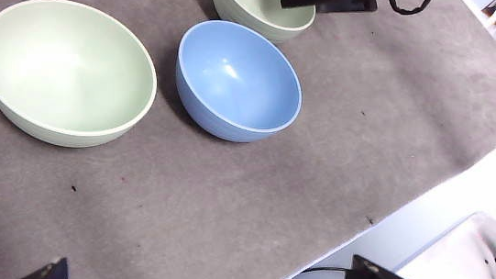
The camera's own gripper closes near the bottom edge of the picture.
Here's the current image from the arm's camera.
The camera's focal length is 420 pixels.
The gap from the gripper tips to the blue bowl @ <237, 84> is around 37.5 cm.
